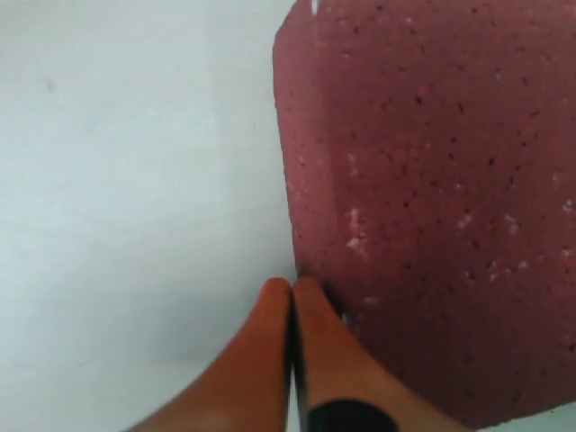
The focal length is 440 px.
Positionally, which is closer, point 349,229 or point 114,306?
point 349,229

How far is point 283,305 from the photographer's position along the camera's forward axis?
0.098m

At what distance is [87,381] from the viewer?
5.48 inches

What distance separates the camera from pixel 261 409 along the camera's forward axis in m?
0.063

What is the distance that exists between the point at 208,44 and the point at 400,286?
9.5cm

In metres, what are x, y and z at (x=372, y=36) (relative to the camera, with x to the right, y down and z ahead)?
(0.020, -0.037, 0.104)

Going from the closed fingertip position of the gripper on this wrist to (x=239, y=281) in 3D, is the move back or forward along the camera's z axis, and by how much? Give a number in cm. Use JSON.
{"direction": "forward", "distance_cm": 2.9}

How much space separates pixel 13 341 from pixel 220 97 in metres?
0.097

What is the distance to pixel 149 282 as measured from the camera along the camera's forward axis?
0.466ft

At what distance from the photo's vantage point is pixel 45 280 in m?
0.135

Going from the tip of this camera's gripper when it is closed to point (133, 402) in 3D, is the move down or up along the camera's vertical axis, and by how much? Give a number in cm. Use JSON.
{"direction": "down", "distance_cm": 3.4}

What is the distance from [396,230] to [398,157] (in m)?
0.018

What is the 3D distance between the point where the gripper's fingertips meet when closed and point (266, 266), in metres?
0.033

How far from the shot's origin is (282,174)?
0.492ft

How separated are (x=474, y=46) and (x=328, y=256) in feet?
0.207

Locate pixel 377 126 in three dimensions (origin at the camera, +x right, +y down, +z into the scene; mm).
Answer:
(22, -17, 106)

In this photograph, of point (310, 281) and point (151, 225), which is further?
point (151, 225)

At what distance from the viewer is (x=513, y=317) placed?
114mm

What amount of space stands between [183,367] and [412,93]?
0.110 m

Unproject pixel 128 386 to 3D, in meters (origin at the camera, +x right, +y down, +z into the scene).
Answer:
(-0.050, 0.061, 0.142)

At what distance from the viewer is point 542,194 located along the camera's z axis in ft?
0.376

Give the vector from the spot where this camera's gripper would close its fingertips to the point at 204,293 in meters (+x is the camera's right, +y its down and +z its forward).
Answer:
(-0.029, 0.000, 0.027)

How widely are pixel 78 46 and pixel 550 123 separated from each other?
0.134 m

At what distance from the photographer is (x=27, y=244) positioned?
0.133 meters
